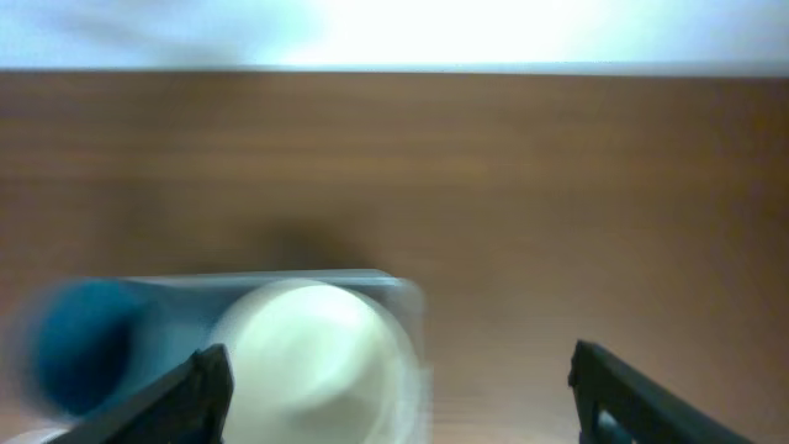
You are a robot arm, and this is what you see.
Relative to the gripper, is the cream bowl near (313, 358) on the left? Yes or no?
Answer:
Yes.
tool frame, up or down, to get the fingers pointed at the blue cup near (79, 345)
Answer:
Down.
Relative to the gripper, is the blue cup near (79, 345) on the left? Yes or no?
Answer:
Yes.
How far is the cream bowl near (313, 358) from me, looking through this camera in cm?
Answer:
Roughly 42.3 cm.
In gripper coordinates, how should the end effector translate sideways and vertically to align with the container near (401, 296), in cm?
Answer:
0.9 cm to the right and 19.4 cm down.
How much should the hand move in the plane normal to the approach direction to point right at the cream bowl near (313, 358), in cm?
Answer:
8.3 cm to the left and 23.7 cm down.
